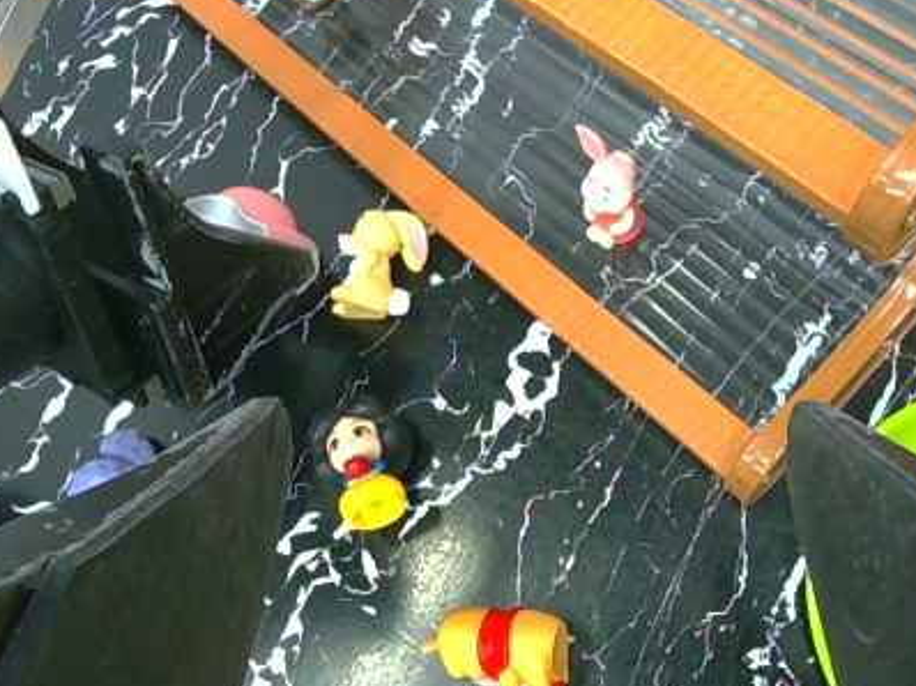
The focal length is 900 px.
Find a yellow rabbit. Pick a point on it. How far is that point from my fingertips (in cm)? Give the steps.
Where the fingertips would meet: pixel (534, 424), depth: about 14.9 cm
Yellow rabbit: pixel (380, 238), depth: about 39.0 cm
Ahead = object depth - fingertip depth = 39.0 - 14.9 = 24.1 cm
Right of the fingertips: about -6.9 cm
Down from the fingertips: about -4.9 cm
Straight-line distance = sqrt(ahead^2 + right^2 + down^2) = sqrt(24.1^2 + (-6.9)^2 + (-4.9)^2) = 25.5 cm
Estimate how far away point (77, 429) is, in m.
0.401
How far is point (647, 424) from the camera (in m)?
0.358
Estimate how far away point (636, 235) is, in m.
0.367
